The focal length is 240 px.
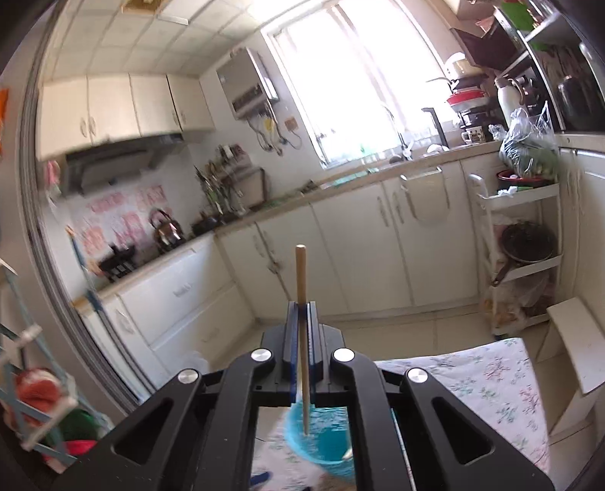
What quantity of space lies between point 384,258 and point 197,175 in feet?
5.752

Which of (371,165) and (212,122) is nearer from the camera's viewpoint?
(371,165)

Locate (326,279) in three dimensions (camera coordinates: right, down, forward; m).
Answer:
(0.134, 0.184, 1.275)

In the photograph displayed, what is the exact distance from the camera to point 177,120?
148.4 centimetres

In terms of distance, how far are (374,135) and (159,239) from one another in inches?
64.50

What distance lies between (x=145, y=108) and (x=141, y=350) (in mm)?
1613

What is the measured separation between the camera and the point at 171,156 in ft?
6.020

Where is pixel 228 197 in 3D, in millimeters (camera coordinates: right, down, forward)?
(-623, -404, 1880)

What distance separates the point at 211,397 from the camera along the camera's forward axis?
0.064m

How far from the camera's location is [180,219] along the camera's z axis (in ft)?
6.091

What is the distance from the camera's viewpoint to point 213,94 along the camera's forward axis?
1700mm

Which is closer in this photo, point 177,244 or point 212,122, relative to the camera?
point 177,244

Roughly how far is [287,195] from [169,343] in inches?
51.32

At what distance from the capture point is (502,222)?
27.51 inches

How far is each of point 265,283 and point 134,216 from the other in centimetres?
117.6

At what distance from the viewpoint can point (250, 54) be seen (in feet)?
4.240

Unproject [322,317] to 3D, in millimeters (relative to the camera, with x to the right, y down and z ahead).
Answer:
(124, 444, 1396)

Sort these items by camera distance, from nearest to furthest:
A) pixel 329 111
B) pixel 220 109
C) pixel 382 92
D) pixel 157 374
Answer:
pixel 157 374 → pixel 382 92 → pixel 329 111 → pixel 220 109

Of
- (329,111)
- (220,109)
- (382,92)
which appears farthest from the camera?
(220,109)

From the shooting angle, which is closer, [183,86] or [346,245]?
[346,245]

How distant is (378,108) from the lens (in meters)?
1.325

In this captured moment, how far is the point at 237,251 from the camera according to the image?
1488 millimetres

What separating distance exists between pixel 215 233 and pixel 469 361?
1530 mm
